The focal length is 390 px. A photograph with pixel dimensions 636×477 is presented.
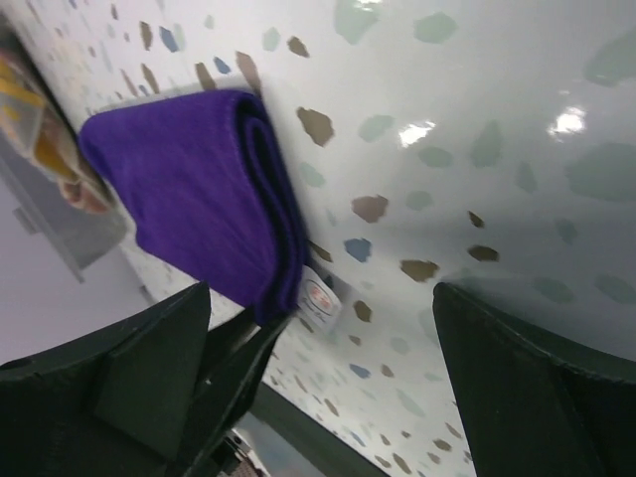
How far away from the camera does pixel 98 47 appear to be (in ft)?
0.903

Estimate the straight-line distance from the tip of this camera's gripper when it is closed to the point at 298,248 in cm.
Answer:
5.2

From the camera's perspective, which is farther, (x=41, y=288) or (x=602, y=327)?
(x=41, y=288)

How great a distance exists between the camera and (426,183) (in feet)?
0.419

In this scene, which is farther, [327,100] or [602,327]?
[327,100]

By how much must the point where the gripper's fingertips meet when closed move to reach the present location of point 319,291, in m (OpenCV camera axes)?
(-0.002, 0.008, 0.065)

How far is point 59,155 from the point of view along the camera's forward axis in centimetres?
47.2

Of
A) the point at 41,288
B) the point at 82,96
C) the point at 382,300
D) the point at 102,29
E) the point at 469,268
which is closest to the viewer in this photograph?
the point at 469,268

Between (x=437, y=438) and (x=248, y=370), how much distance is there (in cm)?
11.3

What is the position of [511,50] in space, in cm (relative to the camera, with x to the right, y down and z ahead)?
(4.3, -4.5, 8.9)

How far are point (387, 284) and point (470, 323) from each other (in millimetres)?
62

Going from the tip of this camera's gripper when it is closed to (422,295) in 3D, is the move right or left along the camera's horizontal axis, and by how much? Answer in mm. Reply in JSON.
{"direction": "right", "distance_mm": 41}

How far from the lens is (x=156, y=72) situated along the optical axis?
0.752ft

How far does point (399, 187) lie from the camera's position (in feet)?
0.451

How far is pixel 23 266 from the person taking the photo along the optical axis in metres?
0.693

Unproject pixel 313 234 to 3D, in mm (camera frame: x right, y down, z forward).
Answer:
(-6, -5, 197)

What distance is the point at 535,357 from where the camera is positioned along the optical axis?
7.9 centimetres

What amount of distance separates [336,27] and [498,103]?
0.057 m

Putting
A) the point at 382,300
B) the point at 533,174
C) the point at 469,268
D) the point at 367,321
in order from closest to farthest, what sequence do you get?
the point at 533,174, the point at 469,268, the point at 382,300, the point at 367,321

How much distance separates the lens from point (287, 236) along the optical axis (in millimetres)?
192

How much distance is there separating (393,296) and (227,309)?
0.257m

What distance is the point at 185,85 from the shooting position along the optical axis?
0.697 feet

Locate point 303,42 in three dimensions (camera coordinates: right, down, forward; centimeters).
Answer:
(-0.8, -7.0, 13.4)

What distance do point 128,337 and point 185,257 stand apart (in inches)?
9.86

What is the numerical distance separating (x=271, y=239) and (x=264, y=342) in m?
0.057

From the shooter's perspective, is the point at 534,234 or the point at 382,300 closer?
the point at 534,234

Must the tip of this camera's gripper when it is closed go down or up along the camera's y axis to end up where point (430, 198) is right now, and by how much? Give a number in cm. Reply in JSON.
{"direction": "up", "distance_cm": 3.3}
